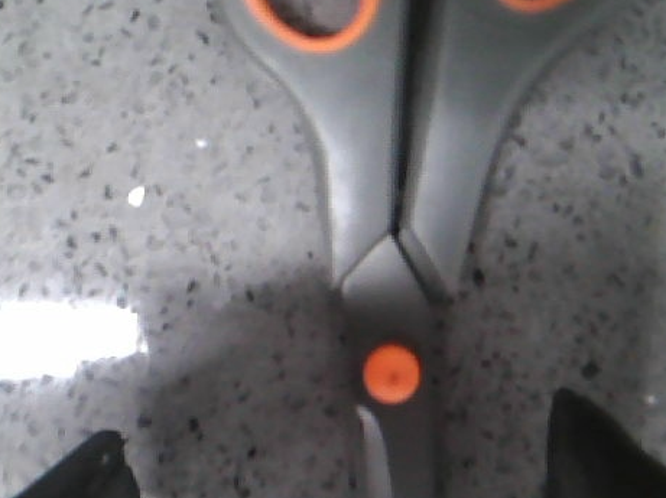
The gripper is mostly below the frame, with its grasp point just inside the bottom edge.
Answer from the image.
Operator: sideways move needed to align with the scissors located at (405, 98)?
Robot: 0.9 cm right or so.
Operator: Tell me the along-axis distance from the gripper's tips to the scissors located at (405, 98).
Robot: The scissors located at (405, 98): 2.4 cm.
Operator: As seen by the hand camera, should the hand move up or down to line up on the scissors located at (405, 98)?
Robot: Direction: up.
